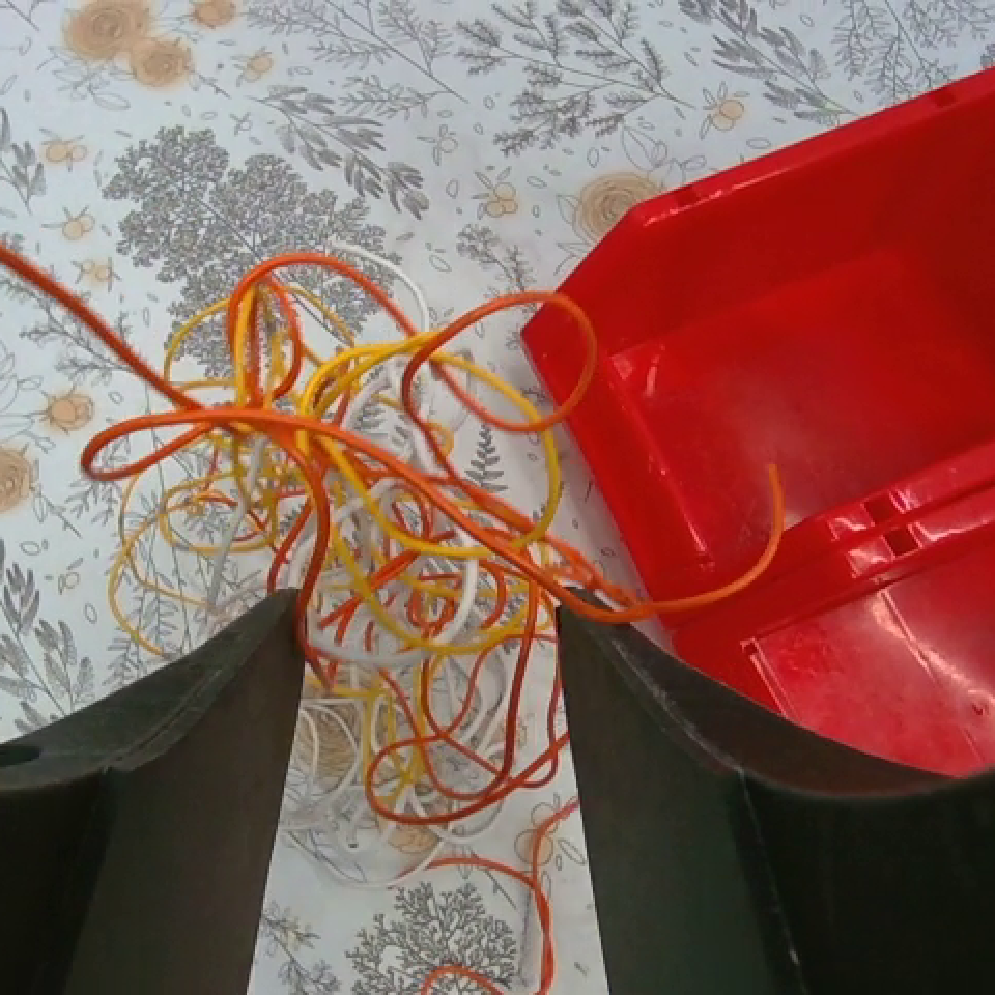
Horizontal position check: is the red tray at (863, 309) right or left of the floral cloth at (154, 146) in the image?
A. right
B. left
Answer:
A
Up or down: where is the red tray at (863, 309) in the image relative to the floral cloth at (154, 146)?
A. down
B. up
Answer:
A
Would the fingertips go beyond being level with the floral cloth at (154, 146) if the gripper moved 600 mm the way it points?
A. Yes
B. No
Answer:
A
